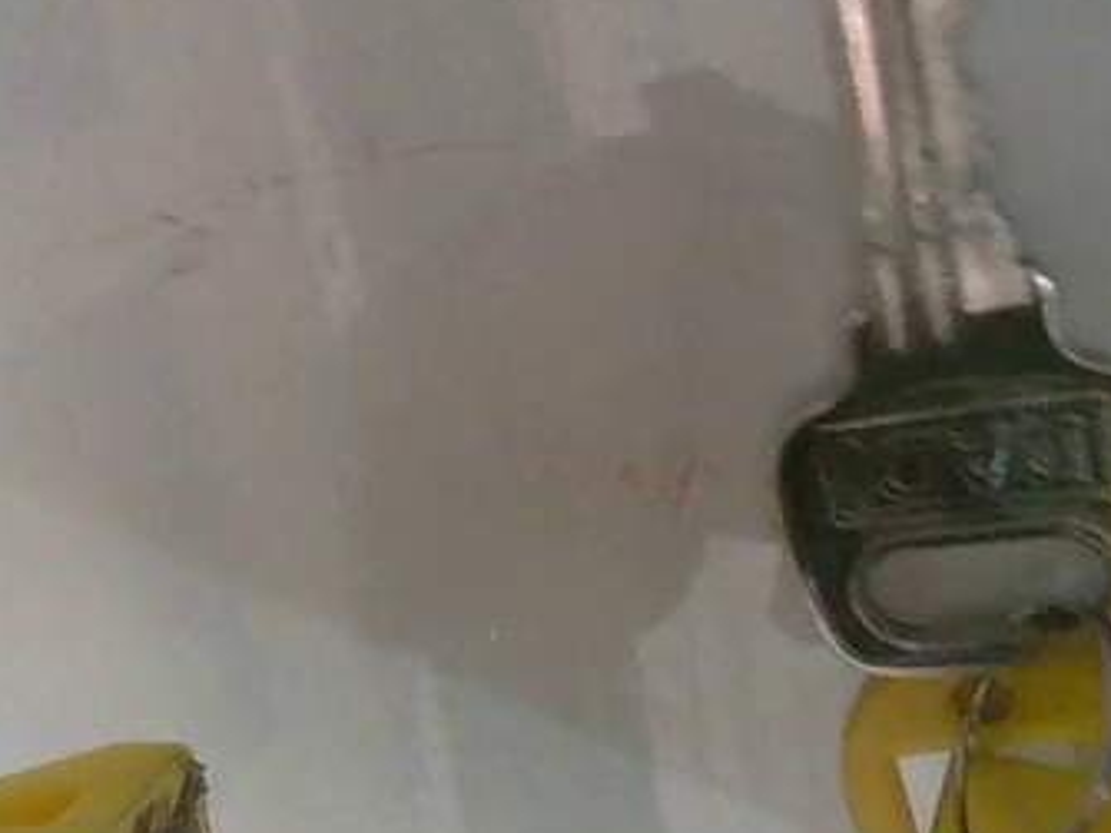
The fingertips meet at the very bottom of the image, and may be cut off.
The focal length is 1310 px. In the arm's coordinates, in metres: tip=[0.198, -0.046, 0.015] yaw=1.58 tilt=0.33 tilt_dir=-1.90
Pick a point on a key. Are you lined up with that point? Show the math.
Key: at (993, 482)
Spot straight below the gripper: (609, 756)
Offset right in the image ~ 0.024 m
Offset up in the image ~ 0.028 m
Image right, in the arm's axes = (cos(yaw), sin(yaw)) = (cos(1.58), sin(1.58)) = (-0.009, 1.000)
Image up, in the arm's axes = (-sin(yaw), cos(yaw)) = (-1.000, -0.009)
Move = offset right * image right + offset up * image up = 0.024 * (-0.009, 1.000) + 0.028 * (-1.000, -0.009) = (-0.028, 0.024) m
New position = tip + move = (0.198, -0.046) + (-0.028, 0.024) = (0.170, -0.022) m
Distance to move = sqrt((-0.028)**2 + 0.024**2) = 0.037 m
Lined up (within 0.02 m)? 0.037 >= 0.02, so no
